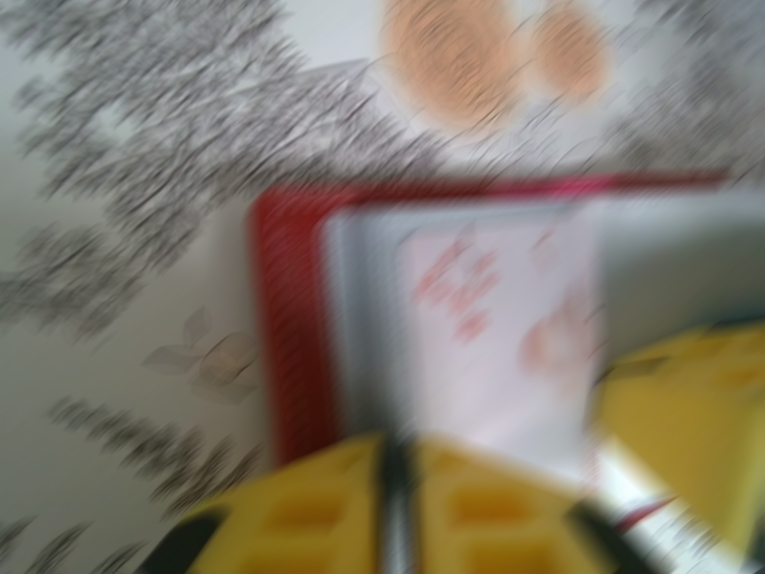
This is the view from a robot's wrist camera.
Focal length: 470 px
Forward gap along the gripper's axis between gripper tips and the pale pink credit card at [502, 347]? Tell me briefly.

Estimated 1.5 cm.

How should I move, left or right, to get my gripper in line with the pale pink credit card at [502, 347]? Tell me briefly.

Should be right.

